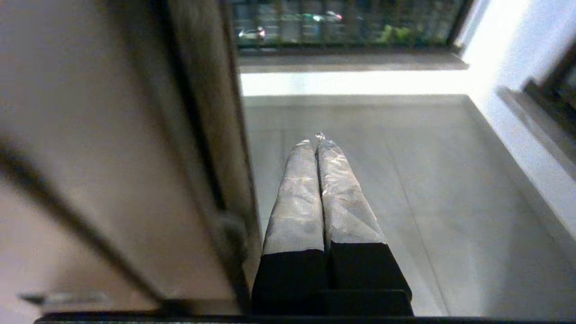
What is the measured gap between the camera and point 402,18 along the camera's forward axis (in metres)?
1.59

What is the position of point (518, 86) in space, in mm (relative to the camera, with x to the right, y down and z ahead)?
(1244, -434, 1566)

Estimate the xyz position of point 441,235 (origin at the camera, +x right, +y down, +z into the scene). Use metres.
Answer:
(0.677, 0.304, 1.286)

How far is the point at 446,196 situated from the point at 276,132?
0.96 m

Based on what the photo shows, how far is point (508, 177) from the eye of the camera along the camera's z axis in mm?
1460

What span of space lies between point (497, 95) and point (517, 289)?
1095 millimetres

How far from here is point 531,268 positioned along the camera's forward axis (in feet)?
3.86

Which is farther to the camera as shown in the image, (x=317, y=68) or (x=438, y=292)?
(x=317, y=68)

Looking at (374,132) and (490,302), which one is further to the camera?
(374,132)

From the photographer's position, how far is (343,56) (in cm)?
181.7

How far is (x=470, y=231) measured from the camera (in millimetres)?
1290

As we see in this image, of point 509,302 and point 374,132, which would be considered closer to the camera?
point 509,302

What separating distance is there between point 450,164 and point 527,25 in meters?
0.79

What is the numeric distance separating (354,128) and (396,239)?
27.86 inches

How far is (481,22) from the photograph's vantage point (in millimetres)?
1640

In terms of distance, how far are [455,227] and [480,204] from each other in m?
0.20

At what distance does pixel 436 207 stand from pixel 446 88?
90.5 centimetres

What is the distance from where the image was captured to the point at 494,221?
1314 mm

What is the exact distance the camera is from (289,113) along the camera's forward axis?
5.976 feet

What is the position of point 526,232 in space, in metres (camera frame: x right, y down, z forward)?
(1.045, 0.290, 1.271)

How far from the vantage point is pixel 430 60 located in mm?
1762
